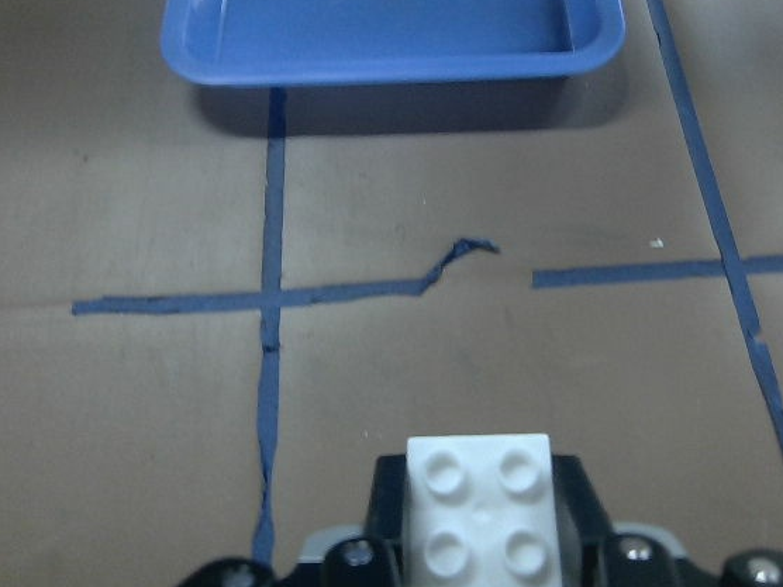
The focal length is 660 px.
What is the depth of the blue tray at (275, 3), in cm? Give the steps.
Physical size ~ 26.2 cm
Opposite edges: (168, 4), (618, 4)
Size in the image = 618 - 168 = 450 px
Depth = focal length * physical size / size in the image = 660 * 26.2 / 450 = 38.4 cm
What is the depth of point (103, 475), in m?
0.30
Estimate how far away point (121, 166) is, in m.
0.37
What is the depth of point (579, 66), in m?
0.35
